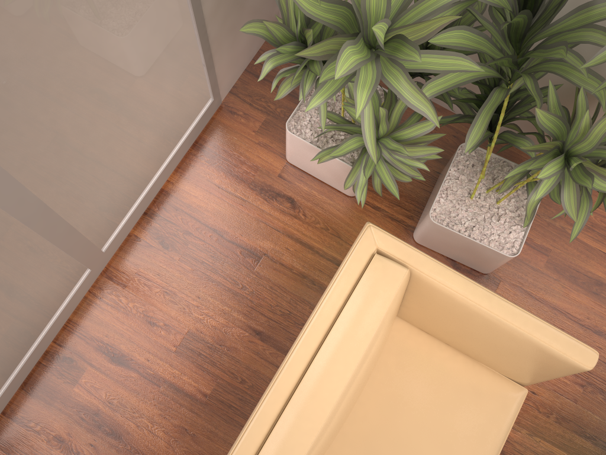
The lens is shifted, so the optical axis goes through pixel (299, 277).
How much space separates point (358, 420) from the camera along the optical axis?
1977mm

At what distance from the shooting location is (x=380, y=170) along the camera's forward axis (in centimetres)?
211

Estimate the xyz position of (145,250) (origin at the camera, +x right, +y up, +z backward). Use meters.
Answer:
(-0.75, 0.14, -2.53)

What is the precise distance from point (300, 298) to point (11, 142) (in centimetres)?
138

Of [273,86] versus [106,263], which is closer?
[273,86]

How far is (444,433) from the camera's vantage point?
1954 mm

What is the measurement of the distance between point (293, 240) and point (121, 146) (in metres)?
0.90

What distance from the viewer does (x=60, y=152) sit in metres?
1.75

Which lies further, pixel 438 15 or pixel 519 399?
pixel 519 399

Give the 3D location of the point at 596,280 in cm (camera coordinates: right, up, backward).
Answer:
(145, -1, -255)

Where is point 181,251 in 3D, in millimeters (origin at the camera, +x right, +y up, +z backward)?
(-569, 130, -2534)

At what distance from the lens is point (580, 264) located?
8.44 feet

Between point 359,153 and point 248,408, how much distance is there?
1258 mm

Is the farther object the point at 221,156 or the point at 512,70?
the point at 221,156

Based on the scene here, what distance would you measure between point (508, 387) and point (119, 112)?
180 centimetres

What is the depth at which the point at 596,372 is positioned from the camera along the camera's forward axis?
2451mm

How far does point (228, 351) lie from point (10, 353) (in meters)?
0.90

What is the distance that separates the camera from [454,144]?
2705 millimetres

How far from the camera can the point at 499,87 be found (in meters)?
1.64

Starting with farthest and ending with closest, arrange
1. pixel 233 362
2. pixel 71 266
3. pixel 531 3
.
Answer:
pixel 233 362 → pixel 71 266 → pixel 531 3

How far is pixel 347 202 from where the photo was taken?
2.61 meters

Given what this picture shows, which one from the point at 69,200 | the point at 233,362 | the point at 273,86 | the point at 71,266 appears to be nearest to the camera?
the point at 273,86

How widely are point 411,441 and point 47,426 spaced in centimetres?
159
